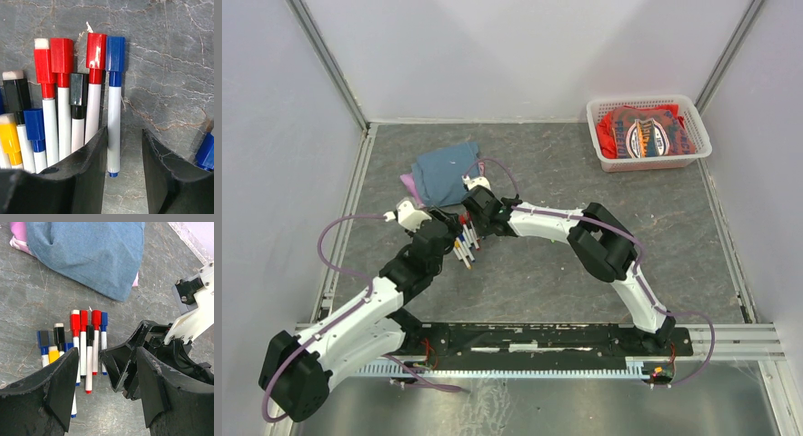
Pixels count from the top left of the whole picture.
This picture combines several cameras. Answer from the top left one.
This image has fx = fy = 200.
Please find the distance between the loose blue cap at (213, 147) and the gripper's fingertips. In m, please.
about 0.06 m

